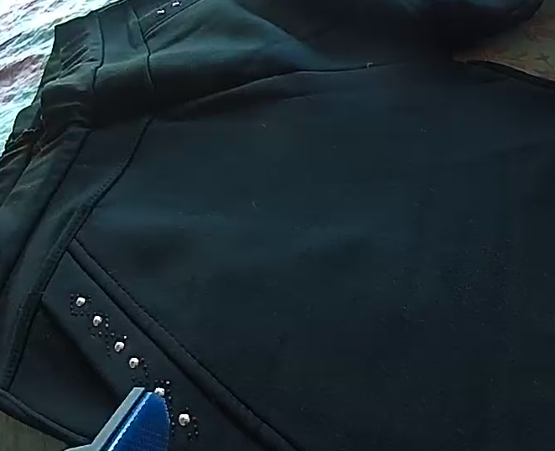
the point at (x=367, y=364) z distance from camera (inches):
7.3
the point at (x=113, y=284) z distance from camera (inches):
9.0
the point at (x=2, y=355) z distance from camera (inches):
8.5
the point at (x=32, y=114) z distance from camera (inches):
13.0
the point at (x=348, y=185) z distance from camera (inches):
9.5
